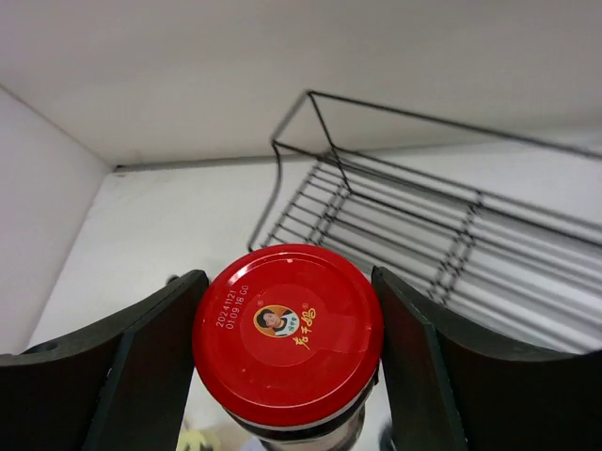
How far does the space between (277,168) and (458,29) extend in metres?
0.391

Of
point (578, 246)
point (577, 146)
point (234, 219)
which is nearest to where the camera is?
point (578, 246)

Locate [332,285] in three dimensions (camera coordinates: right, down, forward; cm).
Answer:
(1.0, 1.9, 12.3)

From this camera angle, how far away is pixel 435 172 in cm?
62.1

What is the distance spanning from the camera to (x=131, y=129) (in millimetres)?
758

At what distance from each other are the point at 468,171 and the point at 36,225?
84.1 centimetres

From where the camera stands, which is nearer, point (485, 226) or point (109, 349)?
point (109, 349)

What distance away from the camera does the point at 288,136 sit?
70.3cm

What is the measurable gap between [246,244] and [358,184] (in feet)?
0.746

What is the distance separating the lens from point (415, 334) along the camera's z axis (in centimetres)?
8.1

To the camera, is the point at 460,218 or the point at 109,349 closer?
the point at 109,349

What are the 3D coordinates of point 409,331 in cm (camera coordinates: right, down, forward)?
(2.4, 2.3, 8.4)

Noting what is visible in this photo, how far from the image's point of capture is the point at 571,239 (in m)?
0.507

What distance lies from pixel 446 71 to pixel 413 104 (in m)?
0.075

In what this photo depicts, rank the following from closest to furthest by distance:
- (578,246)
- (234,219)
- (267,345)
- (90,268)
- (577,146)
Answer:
1. (267,345)
2. (578,246)
3. (577,146)
4. (234,219)
5. (90,268)

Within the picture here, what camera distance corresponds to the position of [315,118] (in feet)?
2.122

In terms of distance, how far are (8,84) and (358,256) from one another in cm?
72.4

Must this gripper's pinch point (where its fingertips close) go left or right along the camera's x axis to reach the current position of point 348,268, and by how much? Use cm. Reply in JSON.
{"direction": "right", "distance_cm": 2.1}

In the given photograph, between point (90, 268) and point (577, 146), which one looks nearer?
point (577, 146)

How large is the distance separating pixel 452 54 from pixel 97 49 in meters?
0.535

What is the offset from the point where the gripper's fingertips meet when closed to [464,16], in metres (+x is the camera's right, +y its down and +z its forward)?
(0.200, -0.276, 0.296)

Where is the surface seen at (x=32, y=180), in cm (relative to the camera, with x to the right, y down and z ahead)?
(-55.3, -9.7, 75.2)

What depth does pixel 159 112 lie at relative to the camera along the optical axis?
69.7 centimetres

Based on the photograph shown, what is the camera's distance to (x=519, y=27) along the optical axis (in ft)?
1.468

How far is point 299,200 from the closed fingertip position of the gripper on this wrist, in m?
0.540

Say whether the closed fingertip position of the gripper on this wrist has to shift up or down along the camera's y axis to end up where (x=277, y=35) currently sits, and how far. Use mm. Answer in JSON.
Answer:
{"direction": "up", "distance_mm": 285}

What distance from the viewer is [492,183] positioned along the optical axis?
57.9 centimetres
